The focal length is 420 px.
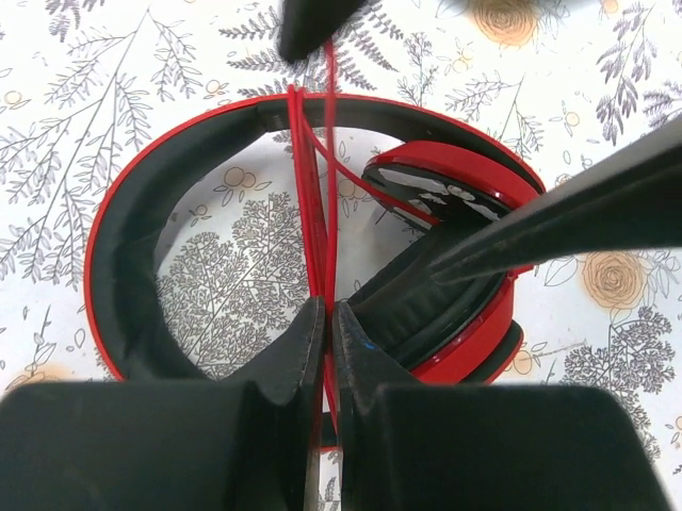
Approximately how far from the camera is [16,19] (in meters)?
0.217

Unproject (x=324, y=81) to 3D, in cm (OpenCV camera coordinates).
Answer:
(-0.5, -10.1, 23.5)

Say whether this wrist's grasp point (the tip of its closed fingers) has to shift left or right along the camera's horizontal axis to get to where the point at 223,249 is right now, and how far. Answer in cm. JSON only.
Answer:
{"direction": "left", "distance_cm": 5.5}

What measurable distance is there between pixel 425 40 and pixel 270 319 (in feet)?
0.614

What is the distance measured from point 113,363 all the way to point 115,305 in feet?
0.084

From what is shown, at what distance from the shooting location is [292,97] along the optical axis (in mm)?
172

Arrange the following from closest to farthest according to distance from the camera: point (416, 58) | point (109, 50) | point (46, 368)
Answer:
point (46, 368)
point (109, 50)
point (416, 58)

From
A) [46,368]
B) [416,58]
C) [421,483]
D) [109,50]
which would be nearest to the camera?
[421,483]

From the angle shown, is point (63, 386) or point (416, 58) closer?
point (63, 386)

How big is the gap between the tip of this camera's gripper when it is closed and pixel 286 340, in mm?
47

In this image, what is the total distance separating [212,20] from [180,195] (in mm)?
106

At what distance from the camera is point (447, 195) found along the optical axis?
0.158m

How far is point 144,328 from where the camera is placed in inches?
7.63

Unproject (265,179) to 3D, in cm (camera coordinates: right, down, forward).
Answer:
(-3.5, -4.3, 22.2)

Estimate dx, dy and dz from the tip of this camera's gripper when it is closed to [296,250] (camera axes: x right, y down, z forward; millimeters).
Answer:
(-17, -23, 70)

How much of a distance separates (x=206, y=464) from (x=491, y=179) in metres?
0.136

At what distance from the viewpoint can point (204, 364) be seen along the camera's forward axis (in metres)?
0.205

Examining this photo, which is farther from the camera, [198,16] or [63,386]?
[198,16]

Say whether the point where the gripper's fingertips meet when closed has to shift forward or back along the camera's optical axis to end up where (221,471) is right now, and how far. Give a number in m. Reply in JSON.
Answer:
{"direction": "back", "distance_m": 0.114}

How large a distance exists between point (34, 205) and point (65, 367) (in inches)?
3.19

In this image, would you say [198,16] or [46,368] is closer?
[46,368]

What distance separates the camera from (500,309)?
145 millimetres

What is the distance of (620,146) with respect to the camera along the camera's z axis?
256 millimetres

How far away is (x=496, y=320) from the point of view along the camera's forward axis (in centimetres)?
14.5

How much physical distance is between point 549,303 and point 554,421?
0.229 meters

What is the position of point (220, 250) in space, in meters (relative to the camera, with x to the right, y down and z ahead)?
(-0.057, -0.004, 0.214)

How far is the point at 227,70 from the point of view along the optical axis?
0.228m
